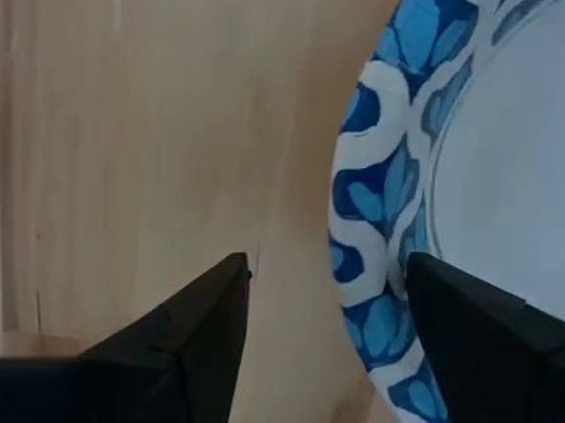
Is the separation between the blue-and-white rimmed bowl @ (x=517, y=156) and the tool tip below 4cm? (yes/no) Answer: No.
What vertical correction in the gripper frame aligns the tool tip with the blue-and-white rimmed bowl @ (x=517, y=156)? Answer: Up 2.4cm.
